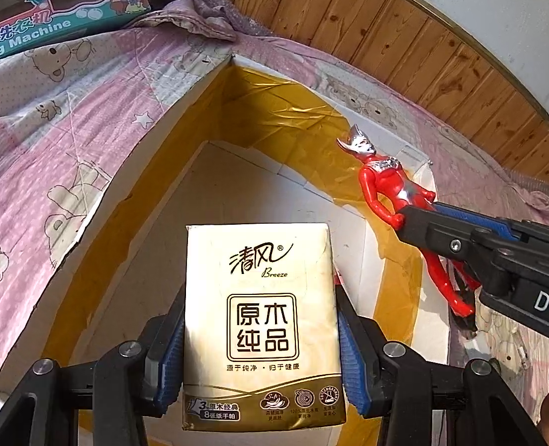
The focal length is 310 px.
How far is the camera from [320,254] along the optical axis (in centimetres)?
10.6

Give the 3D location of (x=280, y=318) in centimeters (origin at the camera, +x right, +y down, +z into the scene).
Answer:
(0.2, 3.1, 9.5)

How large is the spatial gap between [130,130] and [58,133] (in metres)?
0.09

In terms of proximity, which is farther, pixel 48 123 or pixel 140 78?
pixel 140 78

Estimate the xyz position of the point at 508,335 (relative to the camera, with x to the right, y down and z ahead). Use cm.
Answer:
(39.0, 19.0, 37.0)

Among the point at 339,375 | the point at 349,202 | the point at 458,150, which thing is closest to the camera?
the point at 339,375

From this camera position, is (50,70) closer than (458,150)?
Yes

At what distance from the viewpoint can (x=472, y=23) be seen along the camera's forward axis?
0.42m

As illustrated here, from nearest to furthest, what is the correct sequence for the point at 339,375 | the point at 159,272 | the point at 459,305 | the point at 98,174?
1. the point at 339,375
2. the point at 459,305
3. the point at 159,272
4. the point at 98,174

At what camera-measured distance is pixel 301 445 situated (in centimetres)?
21.0

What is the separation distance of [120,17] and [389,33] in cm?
49.9

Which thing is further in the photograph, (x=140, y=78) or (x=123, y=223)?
(x=140, y=78)

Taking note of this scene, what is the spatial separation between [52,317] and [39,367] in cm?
8.1

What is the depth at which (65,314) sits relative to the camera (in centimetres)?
14.1

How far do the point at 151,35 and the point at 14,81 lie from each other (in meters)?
0.24

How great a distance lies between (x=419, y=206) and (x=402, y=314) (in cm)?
11.9

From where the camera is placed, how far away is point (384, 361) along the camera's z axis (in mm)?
76

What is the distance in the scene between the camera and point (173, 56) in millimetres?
414

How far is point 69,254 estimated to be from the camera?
0.12 metres

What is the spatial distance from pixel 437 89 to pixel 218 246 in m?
0.68

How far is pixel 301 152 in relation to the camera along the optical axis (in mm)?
322

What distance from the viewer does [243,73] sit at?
259 millimetres

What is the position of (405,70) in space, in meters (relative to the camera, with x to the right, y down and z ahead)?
(0.285, -0.324, 0.556)
